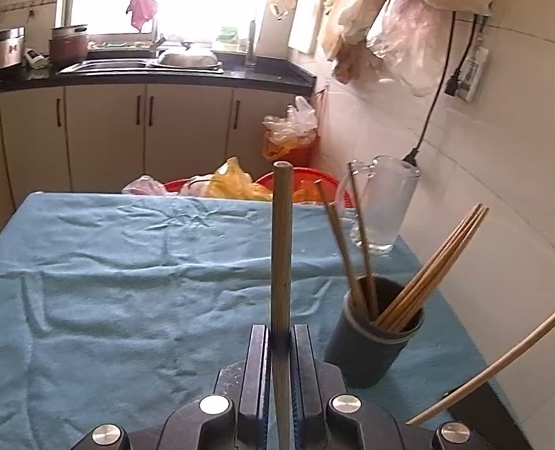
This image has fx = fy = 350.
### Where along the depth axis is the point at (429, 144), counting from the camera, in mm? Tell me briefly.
The z-distance from the camera to the point at (429, 144) is 722 millimetres.

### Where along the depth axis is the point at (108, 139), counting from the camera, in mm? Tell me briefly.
The z-distance from the camera to the point at (108, 139) is 1381 millimetres.

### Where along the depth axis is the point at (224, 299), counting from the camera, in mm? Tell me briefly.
The z-distance from the camera to the point at (224, 299) is 428 millimetres.

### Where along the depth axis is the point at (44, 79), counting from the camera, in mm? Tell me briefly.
The z-distance from the camera to the point at (44, 79) is 1161 millimetres.

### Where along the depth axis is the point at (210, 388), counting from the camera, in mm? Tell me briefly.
The z-distance from the camera to the point at (210, 388) is 317 millimetres.

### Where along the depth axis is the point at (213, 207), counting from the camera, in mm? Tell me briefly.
The z-distance from the camera to the point at (213, 207) is 607 millimetres.

